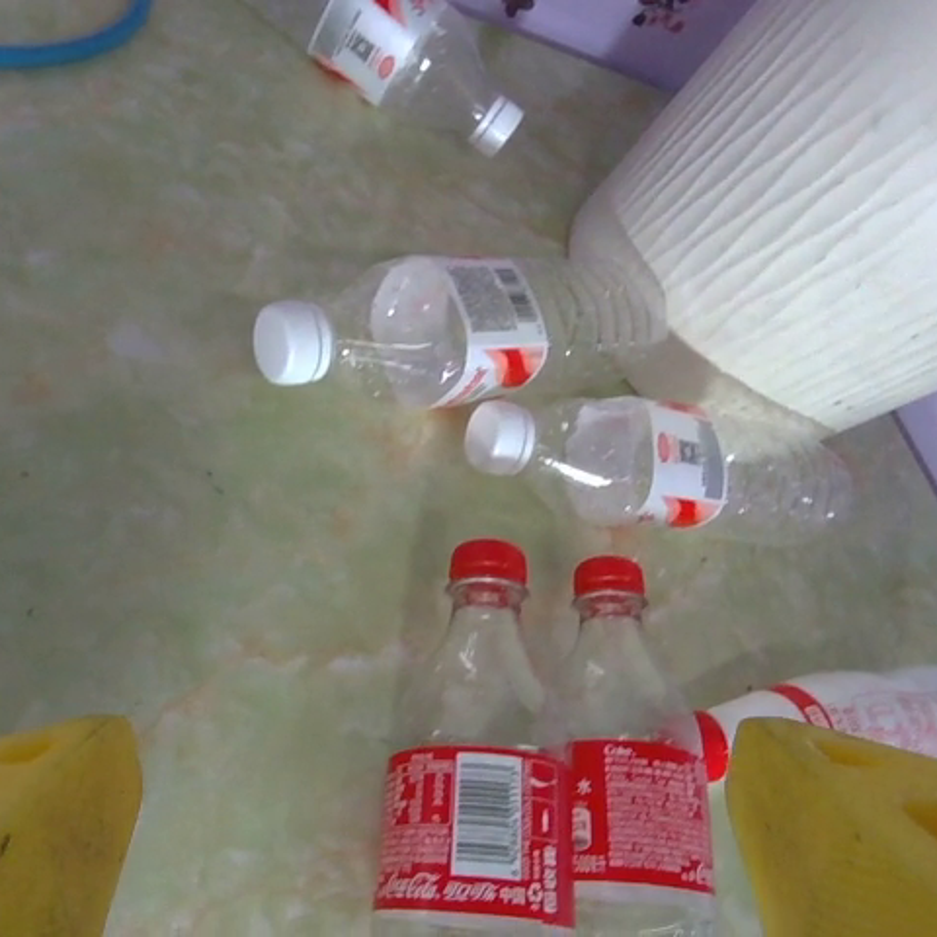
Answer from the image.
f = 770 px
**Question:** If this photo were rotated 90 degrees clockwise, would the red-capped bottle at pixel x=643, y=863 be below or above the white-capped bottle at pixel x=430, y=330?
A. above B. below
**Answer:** B.

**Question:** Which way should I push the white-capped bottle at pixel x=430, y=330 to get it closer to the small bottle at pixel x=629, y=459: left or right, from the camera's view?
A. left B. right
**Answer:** B.

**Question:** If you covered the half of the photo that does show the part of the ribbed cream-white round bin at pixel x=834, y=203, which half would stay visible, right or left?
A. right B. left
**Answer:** B.

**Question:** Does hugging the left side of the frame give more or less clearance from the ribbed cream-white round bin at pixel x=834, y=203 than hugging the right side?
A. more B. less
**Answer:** A.

